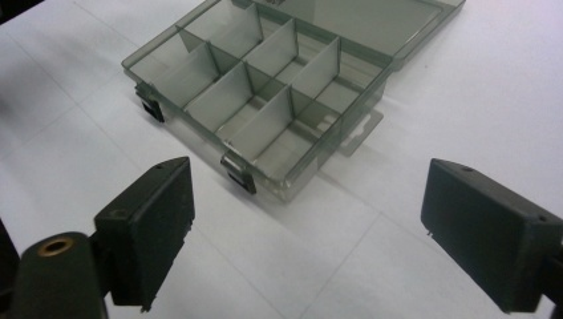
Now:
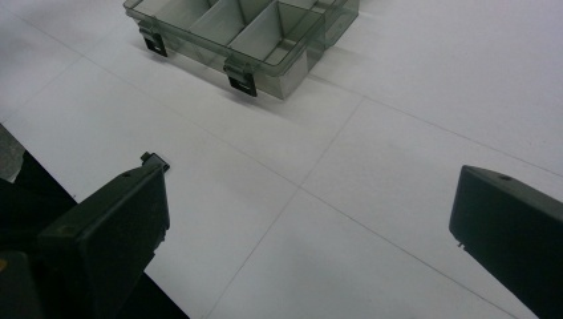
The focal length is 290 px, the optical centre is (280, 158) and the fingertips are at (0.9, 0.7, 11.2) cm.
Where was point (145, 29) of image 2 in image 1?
[141, 95]
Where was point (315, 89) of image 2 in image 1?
[324, 193]
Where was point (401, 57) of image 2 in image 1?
[428, 166]
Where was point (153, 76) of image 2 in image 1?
[146, 143]
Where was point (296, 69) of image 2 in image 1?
[304, 176]
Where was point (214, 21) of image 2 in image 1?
[218, 96]
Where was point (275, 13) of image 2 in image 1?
[286, 97]
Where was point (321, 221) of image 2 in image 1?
out of view
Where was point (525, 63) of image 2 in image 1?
out of view
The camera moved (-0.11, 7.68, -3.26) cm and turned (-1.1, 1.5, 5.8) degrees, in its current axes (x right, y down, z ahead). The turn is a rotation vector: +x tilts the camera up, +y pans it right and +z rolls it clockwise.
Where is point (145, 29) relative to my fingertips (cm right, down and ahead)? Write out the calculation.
In image 1: (141, 95)
Lens distortion: small
Corrected for the turn = (141, 95) rotated by (1.1, -1.5, -5.8) degrees = (125, 103)
Disparity in y = 103 - 29 = 74 px
Pixels from centre = 103 - 158 = -55 px
Depth = (focal length * move down - pixels from centre * move ahead) / disparity = (290 * 7.68 - (-55) * (-3.26)) / 74 = (2227.2 - 179.3) / 74 = 2047.9 / 74 = 27.7 cm
Right of the camera ~ -13.1 cm
Down from the camera ~ -12.5 cm
From the fingertips = (right, down, depth) - fingertips = (-13.1, -12.5, 27.7) - (0.9, 0.7, 11.2) = (-14.0, -13.2, 16.5) cm
If I closed now, would that point be between the fingertips? no
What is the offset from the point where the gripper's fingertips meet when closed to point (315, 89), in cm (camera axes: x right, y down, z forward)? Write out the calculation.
In image 1: (324, 193)
Lens distortion: small
Corrected for the turn = (324, 193) rotated by (1.1, -1.5, -5.8) degrees = (319, 183)
Disparity in y = 183 - 89 = 94 px
Pixels from centre = 183 - 158 = 25 px
Depth = (focal length * move down - pixels from centre * move ahead) / disparity = (290 * 7.68 - 25 * (-3.26)) / 94 = (2227.2 - (-81.5)) / 94 = 2308.7 / 94 = 24.6 cm
Right of the camera = (x - centre x) * depth / focal length = (315 - 280) * 24.6 / 290 = 3.0 cm
Down from the camera = (y - centre y) * depth / focal length = (89 - 158) * 24.6 / 290 = -5.9 cm
From the fingertips = (right, down, depth) - fingertips = (3.0, -5.9, 24.6) - (0.9, 0.7, 11.2) = (2.1, -6.6, 13.4) cm
If I closed now, would that point be between the fingertips? no
